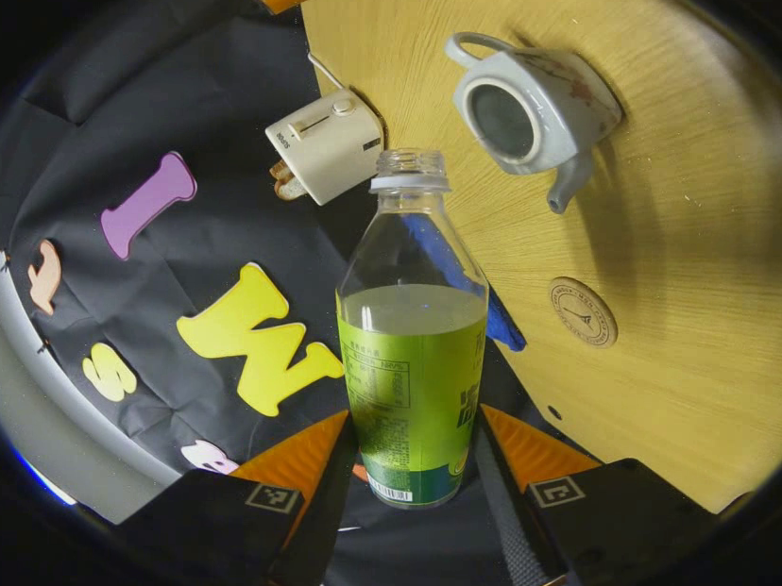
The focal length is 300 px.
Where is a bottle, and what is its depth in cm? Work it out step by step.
Location: (412, 298)
Opposite edges: (339, 328), (484, 328)
Size in pixels = 484 - 339 = 145 px
Actual size: about 5.0 cm
Distance = focal length * actual size / size in pixels = 300 * 5.0 / 145 = 10.3 cm
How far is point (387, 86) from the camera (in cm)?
29.2
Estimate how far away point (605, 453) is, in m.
0.418
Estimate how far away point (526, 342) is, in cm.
48.1
